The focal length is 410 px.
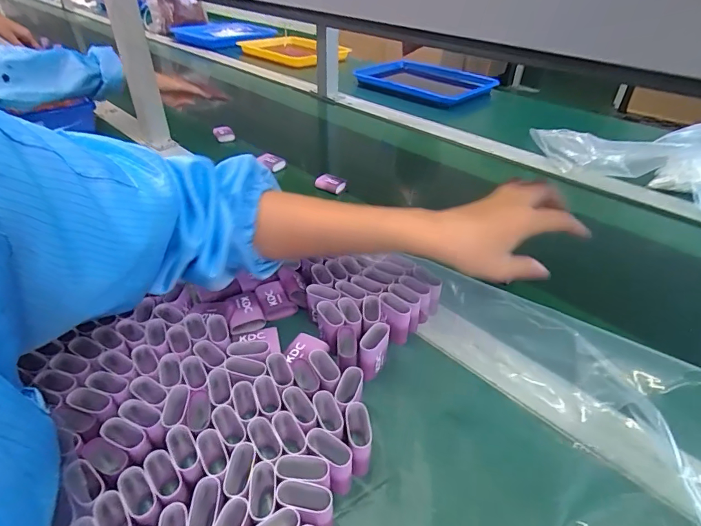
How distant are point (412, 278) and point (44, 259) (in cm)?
29.5

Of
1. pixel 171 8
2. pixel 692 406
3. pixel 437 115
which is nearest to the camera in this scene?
pixel 692 406

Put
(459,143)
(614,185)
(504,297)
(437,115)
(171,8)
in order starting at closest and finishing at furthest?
(504,297)
(614,185)
(459,143)
(437,115)
(171,8)

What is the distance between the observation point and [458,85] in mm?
1181

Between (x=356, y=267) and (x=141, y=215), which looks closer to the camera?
(x=141, y=215)

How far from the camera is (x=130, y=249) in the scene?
27.5 centimetres

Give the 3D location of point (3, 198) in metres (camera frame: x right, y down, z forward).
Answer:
(-0.172, -0.032, 0.205)

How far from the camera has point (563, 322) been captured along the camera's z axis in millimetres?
361

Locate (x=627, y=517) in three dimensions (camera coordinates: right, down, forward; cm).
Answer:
(17.8, 16.4, 26.5)

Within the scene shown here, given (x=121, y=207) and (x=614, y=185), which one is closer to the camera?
(x=121, y=207)

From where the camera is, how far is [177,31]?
1.585m

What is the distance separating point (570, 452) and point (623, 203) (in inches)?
19.03

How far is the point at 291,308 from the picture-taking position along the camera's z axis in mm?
426

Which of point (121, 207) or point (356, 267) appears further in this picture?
point (356, 267)

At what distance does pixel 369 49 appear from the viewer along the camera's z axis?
49.61 inches

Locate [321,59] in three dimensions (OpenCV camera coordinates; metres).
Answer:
(-0.072, -0.508, 1.032)

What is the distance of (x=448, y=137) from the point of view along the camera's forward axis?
2.794 feet

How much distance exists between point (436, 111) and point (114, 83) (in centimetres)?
69.2

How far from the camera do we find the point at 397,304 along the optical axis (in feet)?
1.262

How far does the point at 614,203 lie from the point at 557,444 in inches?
18.87

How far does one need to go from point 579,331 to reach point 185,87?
777 mm

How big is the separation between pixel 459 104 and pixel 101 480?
41.56 inches

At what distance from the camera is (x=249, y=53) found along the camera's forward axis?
1.406m
